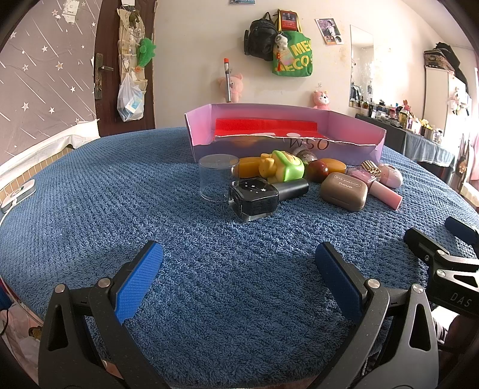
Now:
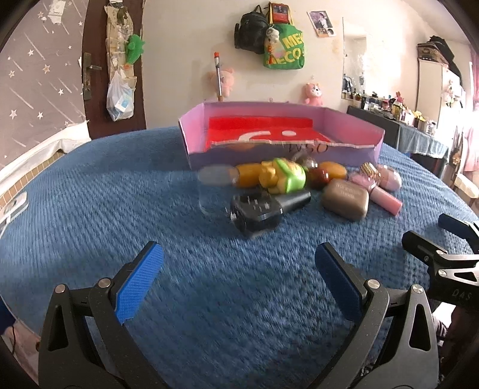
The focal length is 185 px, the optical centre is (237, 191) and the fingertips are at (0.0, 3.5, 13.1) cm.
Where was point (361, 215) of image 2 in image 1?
[359, 206]
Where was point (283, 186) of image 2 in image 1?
[281, 175]
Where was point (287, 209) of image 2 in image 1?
[284, 197]
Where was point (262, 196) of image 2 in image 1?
[260, 181]
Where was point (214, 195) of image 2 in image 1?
[215, 184]
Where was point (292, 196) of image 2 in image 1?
[289, 185]
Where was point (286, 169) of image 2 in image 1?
[285, 160]
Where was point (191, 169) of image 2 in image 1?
[195, 161]
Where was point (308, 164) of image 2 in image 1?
[308, 159]
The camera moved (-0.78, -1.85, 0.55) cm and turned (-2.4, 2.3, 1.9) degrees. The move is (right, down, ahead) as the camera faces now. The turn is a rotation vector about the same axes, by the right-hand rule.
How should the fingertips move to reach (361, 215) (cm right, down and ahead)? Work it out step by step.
In image 1: (359, 206)
Lens distortion: too large to triangulate
Estimated depth ≈ 13.8 cm
Right of the camera ≈ 11.1 cm
Down from the camera ≈ 2.2 cm
Offset = (right, down, depth) - fingertips = (11.1, 2.2, 13.8) - (0.0, 3.5, 13.1) = (11.1, -1.3, 0.7) cm
Is that point where the fingertips would close? no
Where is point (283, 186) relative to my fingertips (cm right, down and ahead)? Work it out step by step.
In image 1: (281, 175)
Lens distortion: small
With the camera's turn undone = (281, 175) rotated by (2.4, -2.3, -1.9) degrees = (273, 166)
Shift in y = 166 - 186 = -20 px
Pixels from centre = 166 - 191 = -25 px
Depth = (focal length × move down - pixels from centre × move ahead) / shift = (185 × (-1.85) - (-25) × 0.55) / (-20) = (-342.25 - (-13.75)) / (-20) = -328.5 / (-20) = 16.4 cm
Right of the camera = (x - centre x) × depth / focal length = (283 - 237) × 16.4 / 185 = 4.1 cm
Down from the camera = (y - centre y) × depth / focal length = (186 - 191) × 16.4 / 185 = -0.4 cm
Offset = (right, down, depth) - fingertips = (4.1, -0.4, 16.4) - (0.0, 3.5, 13.1) = (4.1, -3.9, 3.3) cm
Is that point where the fingertips would close? no
